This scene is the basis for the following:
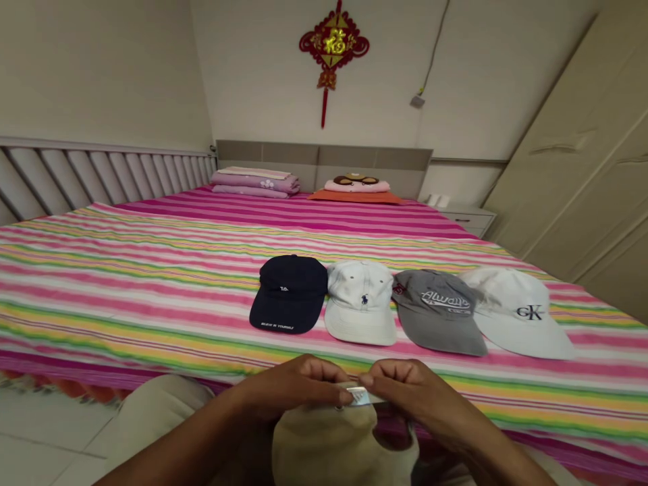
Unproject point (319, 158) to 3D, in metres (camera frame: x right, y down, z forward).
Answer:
(-0.052, -1.036, 1.989)

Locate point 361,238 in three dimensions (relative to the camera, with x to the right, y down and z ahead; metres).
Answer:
(0.162, -0.024, 0.949)

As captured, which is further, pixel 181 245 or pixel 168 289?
pixel 181 245

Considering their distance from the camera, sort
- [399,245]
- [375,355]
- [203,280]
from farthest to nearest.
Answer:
[399,245]
[203,280]
[375,355]

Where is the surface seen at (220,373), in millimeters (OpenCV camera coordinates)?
(-186, 310, 362)

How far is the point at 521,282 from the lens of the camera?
488 mm

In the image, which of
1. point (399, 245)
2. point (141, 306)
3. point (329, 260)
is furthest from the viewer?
point (399, 245)

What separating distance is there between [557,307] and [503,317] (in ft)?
0.754

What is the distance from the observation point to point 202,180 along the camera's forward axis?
1918 millimetres

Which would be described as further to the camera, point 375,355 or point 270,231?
point 270,231

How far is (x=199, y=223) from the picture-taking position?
3.129 feet

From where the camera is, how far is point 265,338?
1.313 ft

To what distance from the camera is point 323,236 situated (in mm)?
944

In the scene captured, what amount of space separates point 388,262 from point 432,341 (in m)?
0.359

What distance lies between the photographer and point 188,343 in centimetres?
38.2

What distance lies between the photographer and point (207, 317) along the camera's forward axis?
0.434m

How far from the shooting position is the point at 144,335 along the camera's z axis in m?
0.387

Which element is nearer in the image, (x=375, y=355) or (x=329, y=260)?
(x=375, y=355)

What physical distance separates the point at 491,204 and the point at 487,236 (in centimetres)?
41.8

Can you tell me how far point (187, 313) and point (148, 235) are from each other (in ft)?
1.907

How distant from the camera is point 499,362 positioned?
417 millimetres

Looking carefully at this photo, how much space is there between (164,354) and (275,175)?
1.691 metres

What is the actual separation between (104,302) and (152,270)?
0.157 metres
